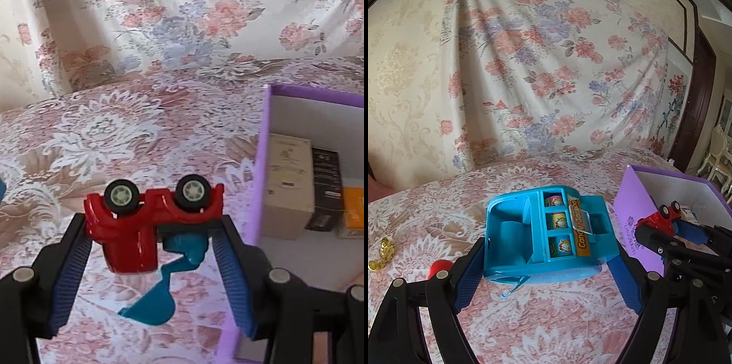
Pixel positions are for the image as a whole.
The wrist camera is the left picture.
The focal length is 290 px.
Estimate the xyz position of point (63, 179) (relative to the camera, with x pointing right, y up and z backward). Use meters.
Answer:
(-0.155, 0.001, -0.355)

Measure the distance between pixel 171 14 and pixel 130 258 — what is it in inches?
26.09

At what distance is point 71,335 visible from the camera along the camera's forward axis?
0.23m

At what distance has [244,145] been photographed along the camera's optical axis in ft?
1.22

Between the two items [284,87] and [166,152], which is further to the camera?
[166,152]

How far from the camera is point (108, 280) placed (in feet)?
0.86

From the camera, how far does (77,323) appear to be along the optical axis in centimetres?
23.4

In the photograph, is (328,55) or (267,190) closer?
(267,190)

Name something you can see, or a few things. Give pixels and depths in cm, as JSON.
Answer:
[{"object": "red toy digger", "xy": [148, 217], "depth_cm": 10.1}, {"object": "purple box", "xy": [334, 262], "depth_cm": 24.7}]

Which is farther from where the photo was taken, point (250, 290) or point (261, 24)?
point (261, 24)

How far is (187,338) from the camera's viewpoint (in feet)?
0.72

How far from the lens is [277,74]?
49.3cm

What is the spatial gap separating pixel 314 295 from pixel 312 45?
87.1 cm

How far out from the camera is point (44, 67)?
1.811ft

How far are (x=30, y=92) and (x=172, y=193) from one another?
2.798 ft

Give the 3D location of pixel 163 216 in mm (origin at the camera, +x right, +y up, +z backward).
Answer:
(-6, -12, -102)

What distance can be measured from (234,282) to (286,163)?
0.657 feet

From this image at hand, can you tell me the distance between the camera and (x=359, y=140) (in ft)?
0.89
